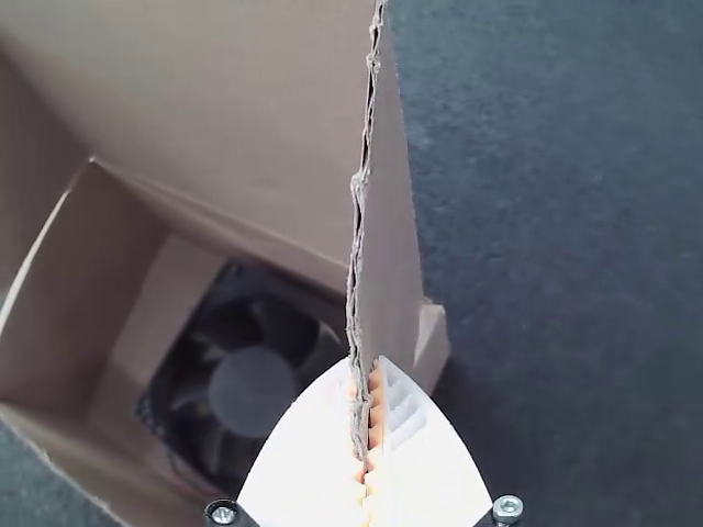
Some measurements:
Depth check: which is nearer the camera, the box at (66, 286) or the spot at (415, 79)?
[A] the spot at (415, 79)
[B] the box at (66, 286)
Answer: B
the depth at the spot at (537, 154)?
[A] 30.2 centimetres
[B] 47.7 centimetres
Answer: A
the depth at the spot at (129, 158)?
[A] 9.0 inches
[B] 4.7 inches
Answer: A
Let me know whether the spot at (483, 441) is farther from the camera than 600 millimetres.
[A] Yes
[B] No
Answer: B
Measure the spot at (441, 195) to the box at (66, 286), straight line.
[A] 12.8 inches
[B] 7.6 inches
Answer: B
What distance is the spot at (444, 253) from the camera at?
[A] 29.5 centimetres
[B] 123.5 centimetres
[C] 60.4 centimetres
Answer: A
